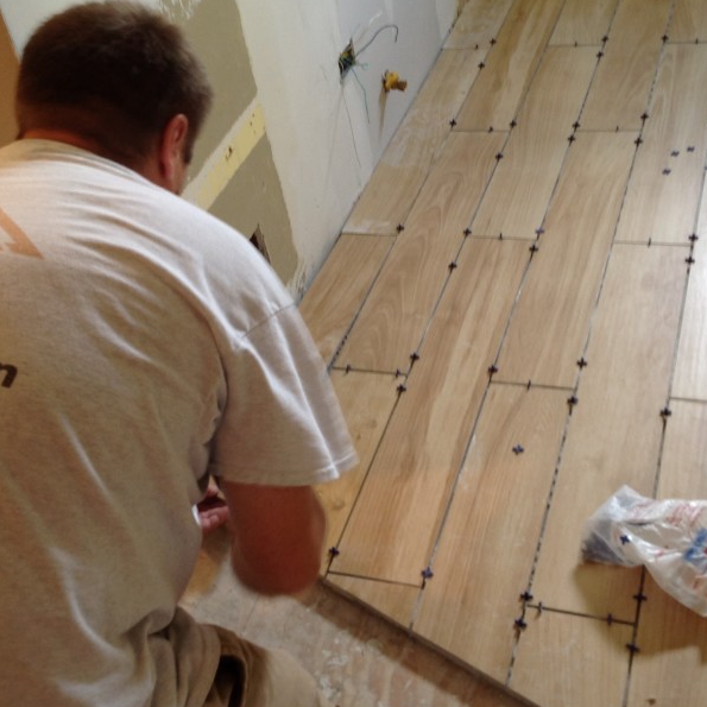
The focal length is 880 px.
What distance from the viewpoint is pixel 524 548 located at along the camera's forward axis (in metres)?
1.82

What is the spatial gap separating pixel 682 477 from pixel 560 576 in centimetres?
36

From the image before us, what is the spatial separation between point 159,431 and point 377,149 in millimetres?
2312

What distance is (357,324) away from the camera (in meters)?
2.43

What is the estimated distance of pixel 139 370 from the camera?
83 centimetres

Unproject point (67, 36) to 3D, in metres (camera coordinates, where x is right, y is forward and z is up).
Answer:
(-0.31, 0.96, 0.34)

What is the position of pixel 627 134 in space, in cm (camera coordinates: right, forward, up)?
(90, 287, 71)

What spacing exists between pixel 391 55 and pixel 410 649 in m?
2.11

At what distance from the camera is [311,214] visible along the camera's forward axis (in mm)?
2608

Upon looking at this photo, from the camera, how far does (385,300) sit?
2.48 meters

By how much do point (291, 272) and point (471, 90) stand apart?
122 cm

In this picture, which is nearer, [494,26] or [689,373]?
[689,373]

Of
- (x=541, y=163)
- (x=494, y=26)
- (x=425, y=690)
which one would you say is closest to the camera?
(x=425, y=690)

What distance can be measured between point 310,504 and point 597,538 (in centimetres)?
94

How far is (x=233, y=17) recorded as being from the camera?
2.10 meters

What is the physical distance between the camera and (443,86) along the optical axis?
3345 mm

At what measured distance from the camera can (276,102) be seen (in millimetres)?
2349

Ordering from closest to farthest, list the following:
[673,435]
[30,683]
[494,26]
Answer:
1. [30,683]
2. [673,435]
3. [494,26]

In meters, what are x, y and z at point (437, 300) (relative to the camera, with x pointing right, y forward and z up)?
(0.23, 2.44, 0.15)

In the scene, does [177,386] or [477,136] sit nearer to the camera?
[177,386]

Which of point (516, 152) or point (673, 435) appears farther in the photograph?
point (516, 152)

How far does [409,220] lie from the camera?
2749mm

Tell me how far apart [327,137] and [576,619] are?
160 centimetres
